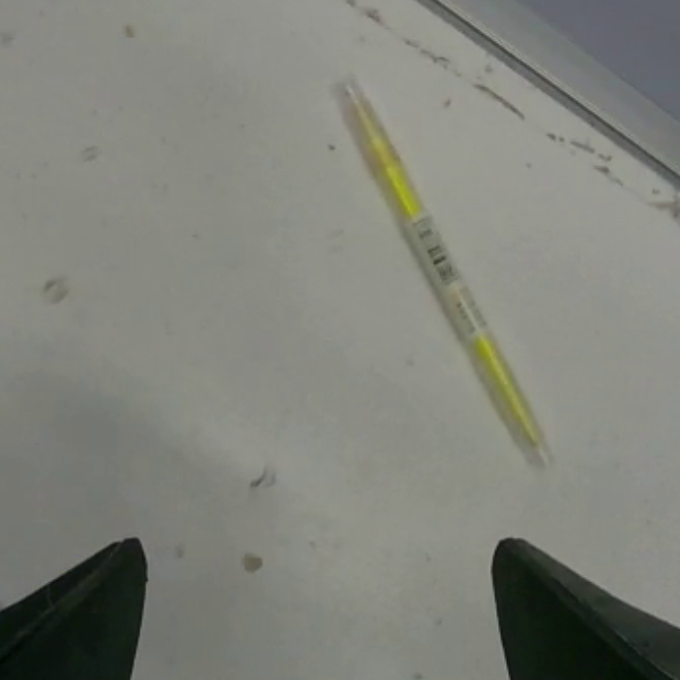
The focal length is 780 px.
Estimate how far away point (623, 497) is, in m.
0.30
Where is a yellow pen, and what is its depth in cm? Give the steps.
Location: (422, 235)
Endpoints: (345, 84), (541, 464)
Size in the image = sqrt((541 - 345)^2 + (464 - 84)^2) = 428 px
Actual size: about 15.5 cm
Distance from the camera = focal length * actual size / size in the image = 780 * 15.5 / 428 = 28.2 cm
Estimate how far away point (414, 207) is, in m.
0.28
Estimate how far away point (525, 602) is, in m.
0.13
